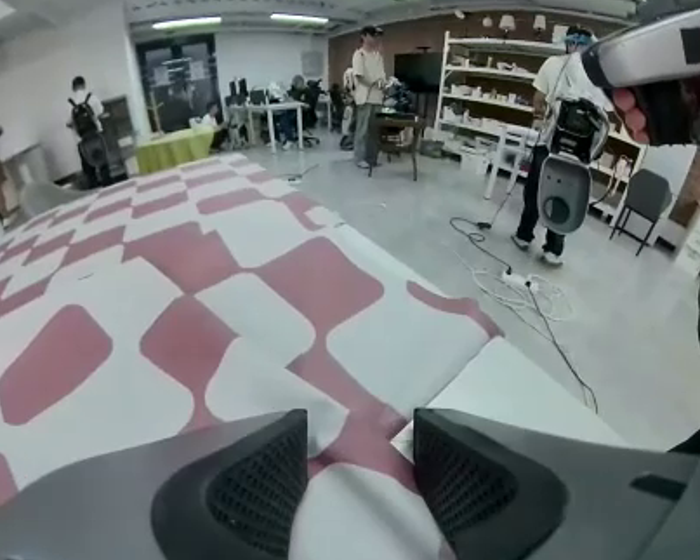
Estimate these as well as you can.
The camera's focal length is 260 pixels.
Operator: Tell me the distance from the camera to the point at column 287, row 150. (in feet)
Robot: 13.5
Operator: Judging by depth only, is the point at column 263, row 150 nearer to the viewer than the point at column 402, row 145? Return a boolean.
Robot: False
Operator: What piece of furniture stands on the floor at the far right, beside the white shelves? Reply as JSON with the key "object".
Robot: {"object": "chair"}
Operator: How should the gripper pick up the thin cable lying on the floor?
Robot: Pinch it gently and lift it slowly so it doesn't snag or pull on whatever it's connected to.
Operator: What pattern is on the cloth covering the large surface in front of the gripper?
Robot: It has a wavy checkered pattern in dusty red and white.
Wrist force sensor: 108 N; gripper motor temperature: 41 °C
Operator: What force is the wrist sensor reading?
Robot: 108 N
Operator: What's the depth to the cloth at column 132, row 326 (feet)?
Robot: 0.5
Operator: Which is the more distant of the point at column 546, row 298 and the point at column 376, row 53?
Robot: point at column 376, row 53
